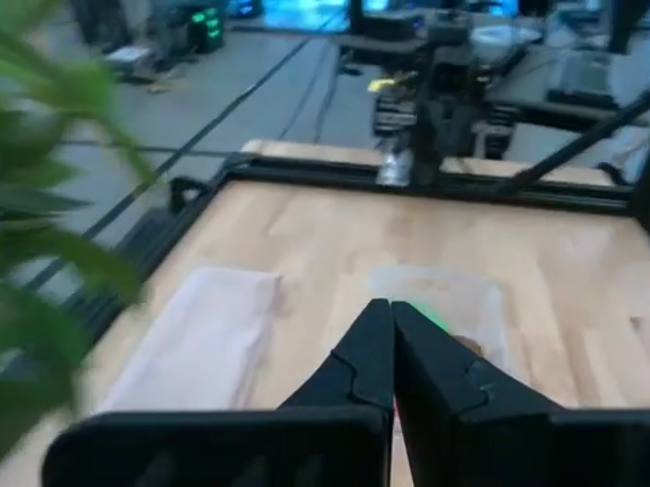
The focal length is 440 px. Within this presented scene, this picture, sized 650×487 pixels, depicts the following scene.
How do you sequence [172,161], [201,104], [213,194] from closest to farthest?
1. [213,194]
2. [172,161]
3. [201,104]

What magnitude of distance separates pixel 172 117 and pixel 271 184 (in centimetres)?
280.5

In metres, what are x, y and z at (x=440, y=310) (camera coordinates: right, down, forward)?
(0.148, 0.086, 0.550)

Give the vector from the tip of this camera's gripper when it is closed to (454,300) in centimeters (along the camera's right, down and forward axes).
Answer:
(15.2, 5.5, 45.5)

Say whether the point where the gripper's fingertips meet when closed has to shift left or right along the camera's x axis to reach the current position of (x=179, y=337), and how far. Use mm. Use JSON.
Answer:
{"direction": "left", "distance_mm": 182}

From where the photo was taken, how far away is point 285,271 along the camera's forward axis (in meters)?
0.620

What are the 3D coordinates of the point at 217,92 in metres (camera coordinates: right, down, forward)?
(-0.899, -1.269, 3.753)

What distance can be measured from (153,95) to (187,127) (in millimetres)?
813

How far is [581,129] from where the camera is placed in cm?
95.5

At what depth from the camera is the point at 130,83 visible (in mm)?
3936

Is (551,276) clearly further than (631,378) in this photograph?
Yes

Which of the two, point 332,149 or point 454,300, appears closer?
point 454,300

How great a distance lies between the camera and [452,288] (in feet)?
1.900

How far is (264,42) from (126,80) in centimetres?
181.4

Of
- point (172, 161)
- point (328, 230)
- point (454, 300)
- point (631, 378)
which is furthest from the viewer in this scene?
point (172, 161)

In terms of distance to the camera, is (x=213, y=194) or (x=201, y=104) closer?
(x=213, y=194)

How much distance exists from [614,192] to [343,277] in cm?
52.9

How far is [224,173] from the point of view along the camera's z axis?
82.4 centimetres

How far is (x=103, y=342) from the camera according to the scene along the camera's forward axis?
52.0cm

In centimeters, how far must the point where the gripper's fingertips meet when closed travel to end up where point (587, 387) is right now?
45.5

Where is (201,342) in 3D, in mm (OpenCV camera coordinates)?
(-139, 112, 502)

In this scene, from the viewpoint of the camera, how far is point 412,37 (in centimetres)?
110.7

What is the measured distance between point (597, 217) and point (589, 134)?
14.6 cm

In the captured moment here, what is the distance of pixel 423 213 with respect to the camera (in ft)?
2.402

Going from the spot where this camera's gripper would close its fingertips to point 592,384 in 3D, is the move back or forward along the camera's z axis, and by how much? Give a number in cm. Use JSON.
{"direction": "forward", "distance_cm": 34.4}

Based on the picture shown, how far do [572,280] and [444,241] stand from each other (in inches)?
7.36

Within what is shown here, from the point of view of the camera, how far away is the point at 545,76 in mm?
1109
